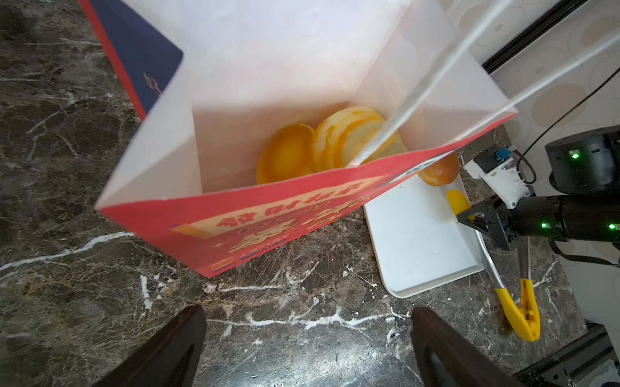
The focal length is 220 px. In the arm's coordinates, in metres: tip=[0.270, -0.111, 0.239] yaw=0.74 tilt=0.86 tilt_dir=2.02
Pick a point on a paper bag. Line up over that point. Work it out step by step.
Paper bag: at (283, 44)
Going straight down, the gripper lands at: (254, 288)
Gap right in the picture ~ -0.016 m (measured parallel to the ground, though from here the point appears right of the landing spot)
Gap up in the picture ~ 0.151 m
Picture right, in the arm's axes = (cos(yaw), sin(yaw)) = (cos(0.74), sin(0.74)) = (0.738, 0.674)
Picture up, in the arm's axes = (-sin(yaw), cos(yaw)) = (-0.674, 0.738)
Move = gap right * picture right + gap up * picture up = -0.016 * (0.738, 0.674) + 0.151 * (-0.674, 0.738) = (-0.114, 0.101) m
New position = tip + move = (0.270, -0.111) + (-0.114, 0.101) = (0.156, -0.010) m
Length of the move = sqrt((-0.114)**2 + 0.101**2) = 0.152 m
Lined up before moving (within 0.02 m)? 0.152 >= 0.02, so no
